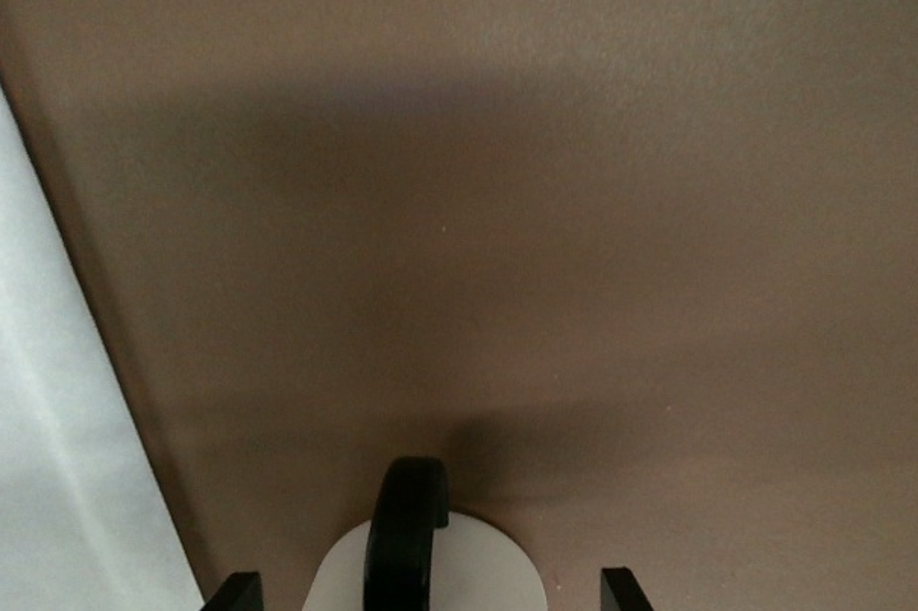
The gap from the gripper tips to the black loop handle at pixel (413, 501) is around 2.5 centimeters.
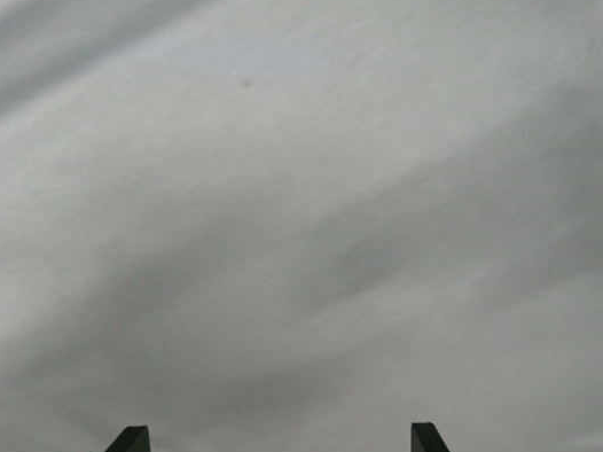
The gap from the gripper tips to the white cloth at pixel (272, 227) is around 9.5 centimeters.
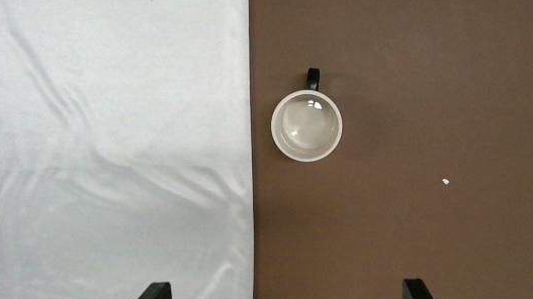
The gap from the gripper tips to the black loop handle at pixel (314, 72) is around 42.5 centimeters.
